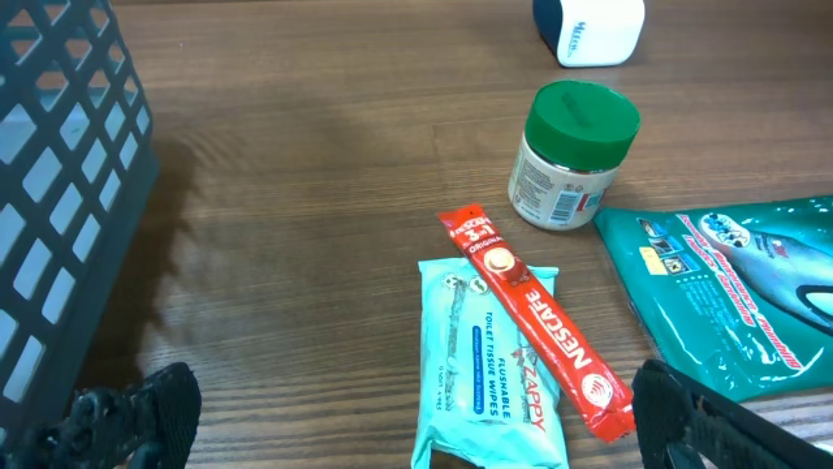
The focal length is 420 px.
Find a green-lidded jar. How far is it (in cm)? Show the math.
Location: (582, 121)
Edges: (535, 223), (600, 85)
Apparent span = √((600 − 535)² + (223 − 85)²) = 153 px
Real span ≈ 9.9 cm
Distance from the camera = focal length × real span ÷ apparent span = 420 × 9.9 ÷ 153 = 27.2 cm
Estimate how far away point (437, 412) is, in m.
0.191
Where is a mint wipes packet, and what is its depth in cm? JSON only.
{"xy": [490, 422], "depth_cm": 18.8}
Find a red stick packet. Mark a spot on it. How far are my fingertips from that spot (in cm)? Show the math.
Where the fingertips would meet: pixel (414, 385), depth ≈ 9.5 cm
Red stick packet: pixel (596, 391), depth ≈ 19.9 cm
Forward = object depth − fingertip depth = 19.9 − 9.5 = 10.4 cm
Right of the fingertips ≈ 8.5 cm
Down from the fingertips ≈ 4.0 cm
Distance = √(forward² + right² + down²) = √(10.4² + 8.5² + 4.0²) = 14.0 cm
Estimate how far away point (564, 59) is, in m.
0.444
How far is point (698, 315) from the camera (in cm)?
24.6
